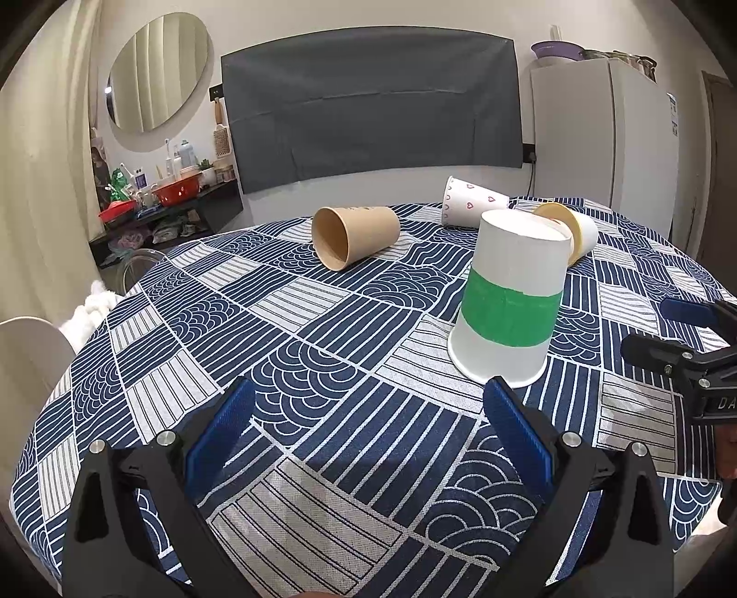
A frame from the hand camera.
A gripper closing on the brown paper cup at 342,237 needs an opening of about 2.2 in.
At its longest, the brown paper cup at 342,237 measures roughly 3.9 in.
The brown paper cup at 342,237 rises 2.4 in from the tabletop.
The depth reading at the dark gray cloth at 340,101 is 32.7 in.
